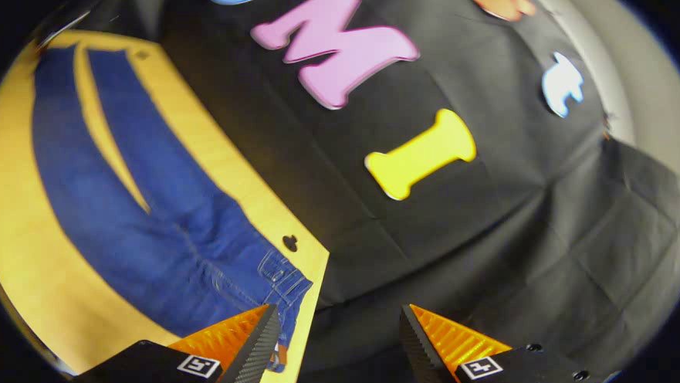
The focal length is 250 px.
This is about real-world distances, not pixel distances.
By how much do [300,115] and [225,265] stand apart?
0.544 m

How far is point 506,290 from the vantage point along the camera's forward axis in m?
0.617

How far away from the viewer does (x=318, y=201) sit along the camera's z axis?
2.719ft

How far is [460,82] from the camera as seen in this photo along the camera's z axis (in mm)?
652

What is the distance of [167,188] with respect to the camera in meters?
0.399

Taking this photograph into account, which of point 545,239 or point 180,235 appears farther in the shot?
point 545,239

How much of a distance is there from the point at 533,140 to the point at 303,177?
89.2 centimetres

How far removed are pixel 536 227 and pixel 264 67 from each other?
3.743 ft

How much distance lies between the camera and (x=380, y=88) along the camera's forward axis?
67.3cm

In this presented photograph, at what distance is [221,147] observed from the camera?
2.360 feet

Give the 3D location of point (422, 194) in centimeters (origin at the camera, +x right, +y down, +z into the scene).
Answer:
(27.9, 1.2, 80.0)

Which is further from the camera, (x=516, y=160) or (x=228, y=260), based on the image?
(x=516, y=160)

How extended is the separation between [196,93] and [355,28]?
1.890ft

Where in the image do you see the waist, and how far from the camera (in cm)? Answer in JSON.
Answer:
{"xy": [283, 284], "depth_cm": 49.1}

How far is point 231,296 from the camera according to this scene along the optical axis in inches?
14.08

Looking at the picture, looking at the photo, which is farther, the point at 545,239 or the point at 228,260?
the point at 545,239

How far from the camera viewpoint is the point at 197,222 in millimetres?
416

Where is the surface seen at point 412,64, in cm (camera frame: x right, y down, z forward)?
(22.0, -43.7, 63.4)
